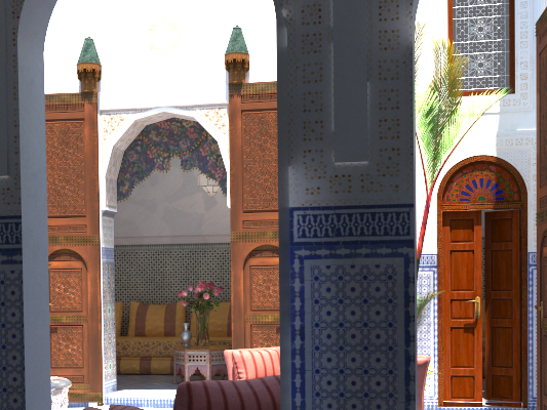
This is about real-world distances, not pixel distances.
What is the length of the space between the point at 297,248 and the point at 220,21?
17.0ft

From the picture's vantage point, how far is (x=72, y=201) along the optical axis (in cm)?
722

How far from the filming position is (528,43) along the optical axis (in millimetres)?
6724

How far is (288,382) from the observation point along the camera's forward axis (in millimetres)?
2185

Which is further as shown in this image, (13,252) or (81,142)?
(81,142)

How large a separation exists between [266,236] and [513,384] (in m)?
2.16

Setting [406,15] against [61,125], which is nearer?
[406,15]

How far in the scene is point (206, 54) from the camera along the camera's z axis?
7.18 m

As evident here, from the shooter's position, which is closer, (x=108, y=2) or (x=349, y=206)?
(x=349, y=206)

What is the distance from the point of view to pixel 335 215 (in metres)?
2.23

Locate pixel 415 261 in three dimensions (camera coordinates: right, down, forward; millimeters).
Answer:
(326, 132, 2077)

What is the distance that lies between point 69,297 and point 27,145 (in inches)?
200

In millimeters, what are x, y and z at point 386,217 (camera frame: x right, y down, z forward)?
(275, 33, 2208)

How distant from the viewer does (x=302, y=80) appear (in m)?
2.27

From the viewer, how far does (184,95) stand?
7.17 metres

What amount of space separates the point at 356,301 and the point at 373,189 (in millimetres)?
279

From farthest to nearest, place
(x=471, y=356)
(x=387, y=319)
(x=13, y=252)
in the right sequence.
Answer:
1. (x=471, y=356)
2. (x=13, y=252)
3. (x=387, y=319)

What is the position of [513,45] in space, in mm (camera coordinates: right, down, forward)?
(1742, -1143, 6748)

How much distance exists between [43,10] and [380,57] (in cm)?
87

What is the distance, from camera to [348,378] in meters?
2.19

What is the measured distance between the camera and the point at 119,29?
7.33 meters

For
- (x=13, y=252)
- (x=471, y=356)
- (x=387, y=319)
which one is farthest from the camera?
(x=471, y=356)

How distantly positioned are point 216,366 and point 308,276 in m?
5.74
